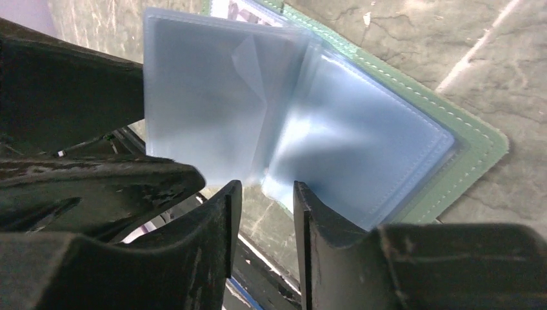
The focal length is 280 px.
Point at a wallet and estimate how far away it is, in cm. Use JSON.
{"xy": [278, 109], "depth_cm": 13.9}
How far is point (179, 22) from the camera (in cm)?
10.0
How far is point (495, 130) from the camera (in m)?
0.09
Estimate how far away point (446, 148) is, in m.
0.10
